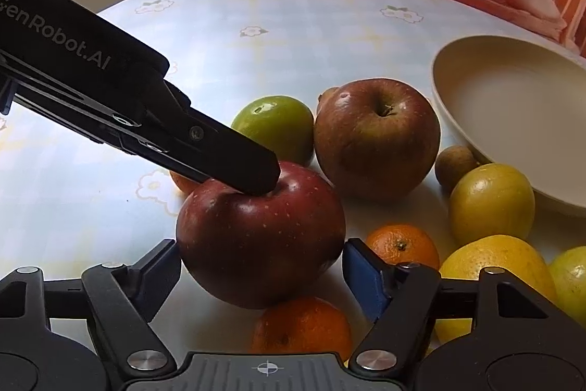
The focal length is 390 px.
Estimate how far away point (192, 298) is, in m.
0.18
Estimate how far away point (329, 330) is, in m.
0.12
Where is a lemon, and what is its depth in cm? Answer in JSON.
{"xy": [517, 254], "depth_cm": 12.6}
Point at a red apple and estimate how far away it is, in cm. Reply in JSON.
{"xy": [259, 241], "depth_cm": 11.8}
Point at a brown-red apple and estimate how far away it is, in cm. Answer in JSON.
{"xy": [377, 136], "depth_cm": 17.5}
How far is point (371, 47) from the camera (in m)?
0.33
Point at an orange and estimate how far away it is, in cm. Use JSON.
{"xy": [301, 325], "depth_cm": 12.5}
